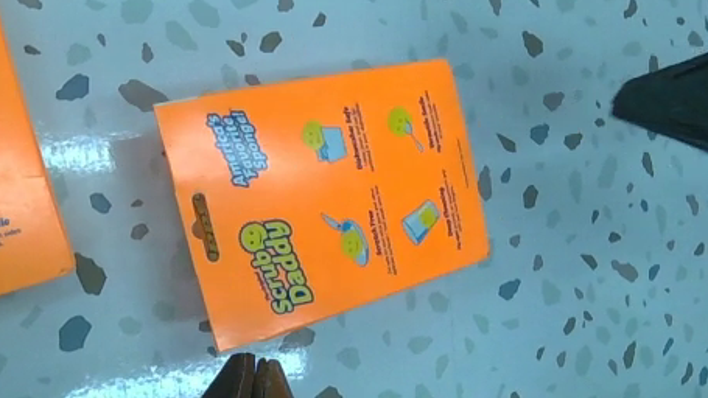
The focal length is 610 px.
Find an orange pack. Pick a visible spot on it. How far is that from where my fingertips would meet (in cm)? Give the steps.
Where the fingertips would meet: pixel (254, 369), depth ~ 14.8 cm
Orange pack: pixel (329, 195), depth ~ 26.2 cm
Ahead = object depth - fingertip depth = 26.2 - 14.8 = 11.4 cm
Right of the fingertips ~ 2.6 cm
Down from the fingertips ~ -5.6 cm
Distance = sqrt(ahead**2 + right**2 + down**2) = sqrt(11.4**2 + 2.6**2 + (-5.6)**2) = 13.0 cm
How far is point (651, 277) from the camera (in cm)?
43.9
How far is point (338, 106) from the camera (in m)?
0.265
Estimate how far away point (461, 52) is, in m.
0.354
